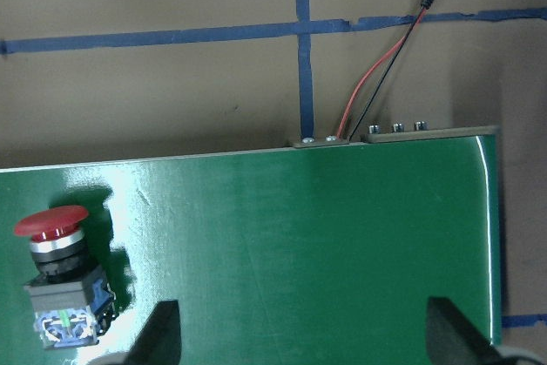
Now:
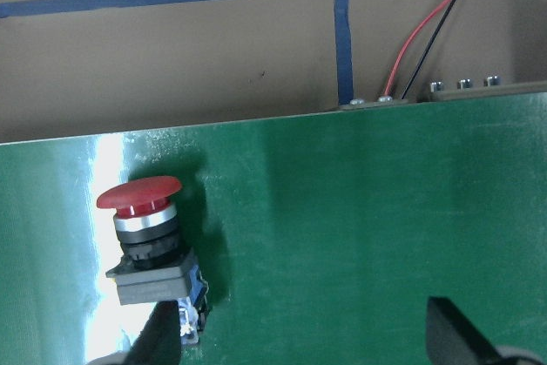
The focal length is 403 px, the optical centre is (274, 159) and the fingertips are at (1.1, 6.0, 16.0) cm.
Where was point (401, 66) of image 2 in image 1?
[354, 104]
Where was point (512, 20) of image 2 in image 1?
[451, 66]
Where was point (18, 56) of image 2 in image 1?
[22, 87]
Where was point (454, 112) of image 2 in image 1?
[386, 153]
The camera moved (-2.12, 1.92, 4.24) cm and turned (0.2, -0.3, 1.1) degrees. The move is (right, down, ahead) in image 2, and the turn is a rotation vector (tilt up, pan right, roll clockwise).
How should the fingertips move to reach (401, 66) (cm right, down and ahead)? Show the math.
Same point in image 1: (354, 104)
Lens distortion: small
Without the rotation = (354, 104) rotated by (-0.2, 0.3, -1.1) degrees = (355, 104)
Parallax in x = 355 - 401 = -46 px
Pixels from centre = 355 - 274 = 81 px
Depth = (focal length * move right - pixels from centre * move ahead) / parallax = (403 * (-2.12) - 81 * 4.24) / (-46) = (-854.36 - 343.44) / (-46) = -1197.8 / (-46) = 26.0 cm
Right of the camera = (x - centre x) * depth / focal length = (401 - 274) * 26.0 / 403 = 8.2 cm
Down from the camera = (y - centre y) * depth / focal length = (66 - 159) * 26.0 / 403 = -6.0 cm
Offset = (right, down, depth) - fingertips = (8.2, -6.0, 26.0) - (1.1, 6.0, 16.0) = (7.1, -12.0, 10.0) cm
Would closing now pinch that exact spot? no
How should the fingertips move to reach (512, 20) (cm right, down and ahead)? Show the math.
Same point in image 1: (451, 66)
Lens distortion: small
Without the rotation = (451, 66) rotated by (-0.2, 0.3, -1.1) degrees = (452, 64)
Parallax in x = 452 - 512 = -60 px
Pixels from centre = 452 - 274 = 178 px
Depth = (focal length * move right - pixels from centre * move ahead) / parallax = (403 * (-2.12) - 178 * 4.24) / (-60) = (-854.36 - 754.72) / (-60) = -1609.08 / (-60) = 26.8 cm
Right of the camera = (x - centre x) * depth / focal length = (512 - 274) * 26.8 / 403 = 15.8 cm
Down from the camera = (y - centre y) * depth / focal length = (20 - 159) * 26.8 / 403 = -9.2 cm
Offset = (right, down, depth) - fingertips = (15.8, -9.2, 26.8) - (1.1, 6.0, 16.0) = (14.7, -15.2, 10.8) cm
Would closing now pinch that exact spot? no
